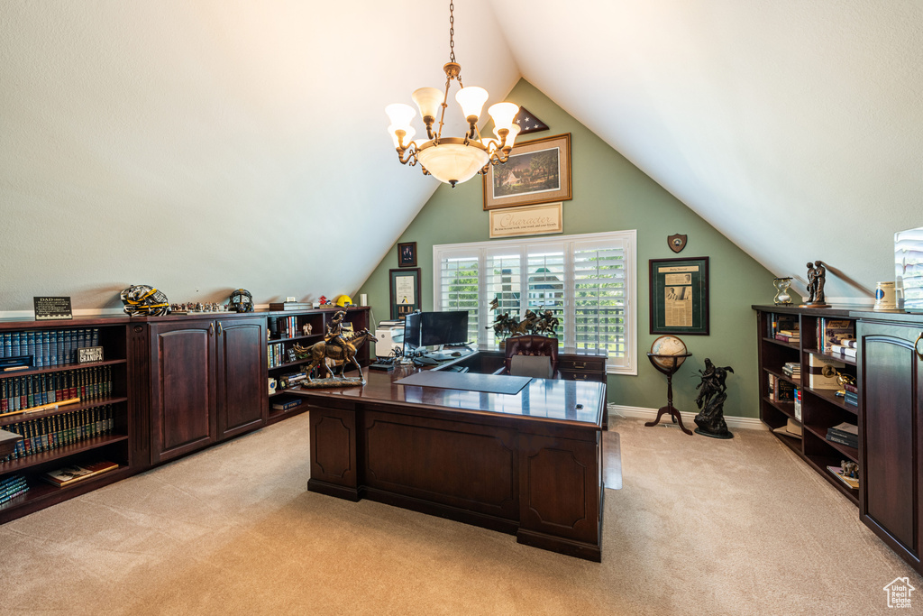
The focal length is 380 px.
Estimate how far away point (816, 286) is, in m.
3.012
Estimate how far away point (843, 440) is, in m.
2.766
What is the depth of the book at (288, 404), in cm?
476.2
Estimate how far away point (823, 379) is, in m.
3.010
